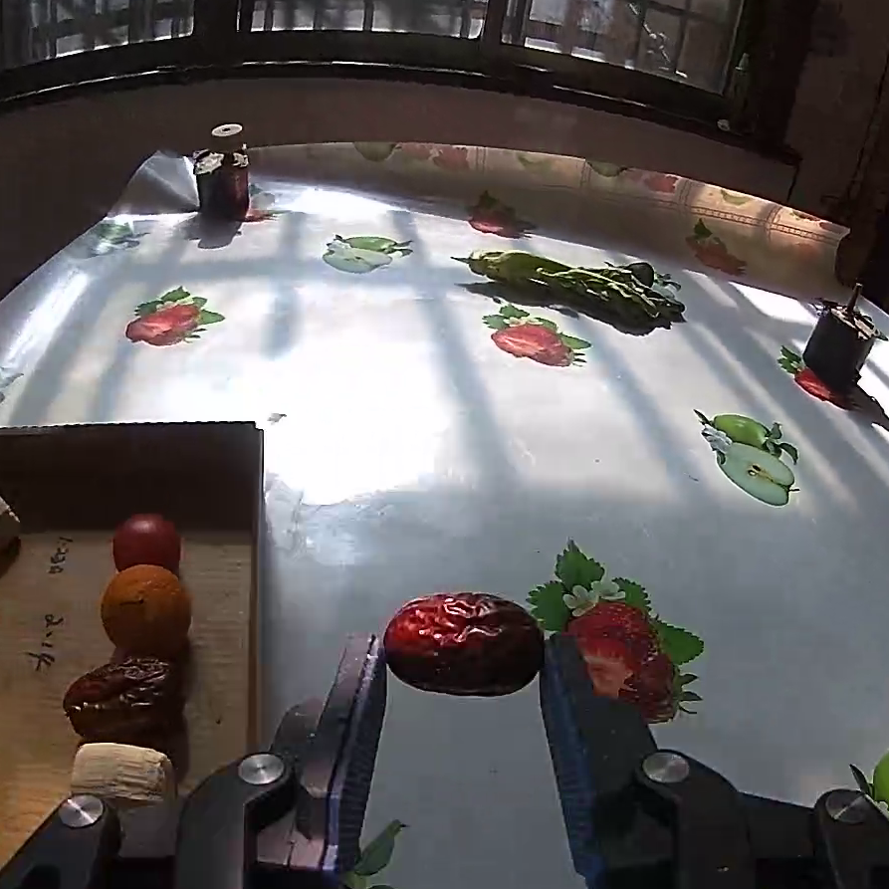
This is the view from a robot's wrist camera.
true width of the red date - 2.1 centimeters.
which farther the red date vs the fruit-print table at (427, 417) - The fruit-print table.
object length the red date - 3.1 centimeters.
